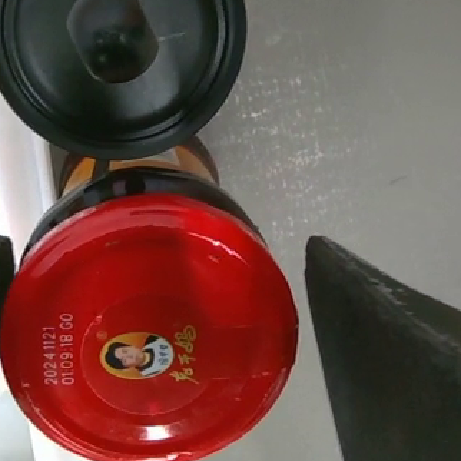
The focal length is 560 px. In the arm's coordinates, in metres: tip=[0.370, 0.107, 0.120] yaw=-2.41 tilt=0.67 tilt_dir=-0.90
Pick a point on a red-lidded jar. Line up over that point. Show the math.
Red-lidded jar: pixel (149, 325)
Where the gripper would land: (159, 248)
Gap right in the image: about -0.003 m
Gap up in the image: about -0.007 m
Image right, in the arm's axes = (cos(yaw), sin(yaw)) = (cos(-2.41), sin(-2.41)) = (-0.744, -0.668)
Image up, in the arm's axes = (-sin(yaw), cos(yaw)) = (0.668, -0.744)
Move = gap right * image right + gap up * image up = -0.003 * (-0.744, -0.668) + (-0.007) * (0.668, -0.744) = (-0.002, 0.007) m
New position = tip + move = (0.370, 0.107) + (-0.002, 0.007) = (0.368, 0.114) m
Length of the move = sqrt((-0.002)^2 + 0.007^2) = 0.007 m
Lined up already (within 0.02 m)? 0.007 < 0.02, so yes
